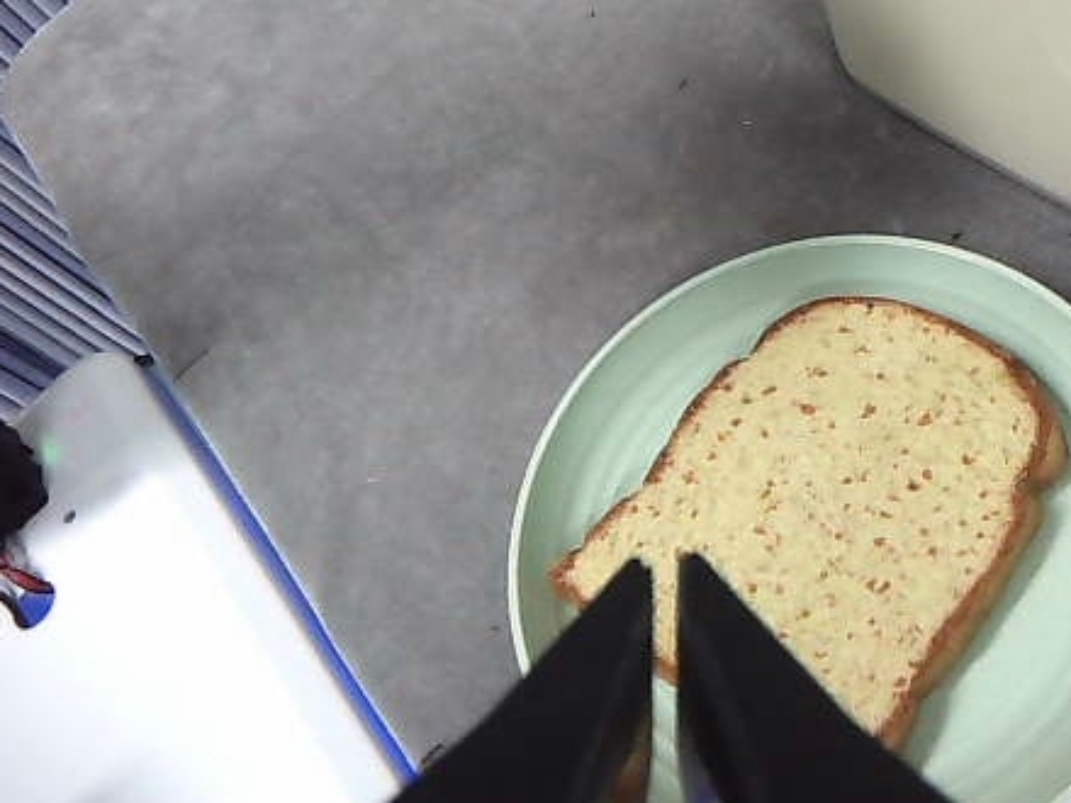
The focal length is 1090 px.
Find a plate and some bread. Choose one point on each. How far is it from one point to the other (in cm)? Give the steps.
Plate: pixel (1055, 682), depth: about 30.1 cm
Bread: pixel (860, 468), depth: about 32.7 cm
Offset in the image plane: about 7.3 cm
Depth offset = 32.7 - 30.1 = 2.6 cm
Straight-line distance = sqrt(offset in the image plane^2 + depth offset^2) = sqrt(7.3^2 + 2.6^2) = 7.7 cm
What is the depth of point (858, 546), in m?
0.315
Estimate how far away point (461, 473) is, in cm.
40.8
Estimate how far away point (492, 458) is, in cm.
40.6
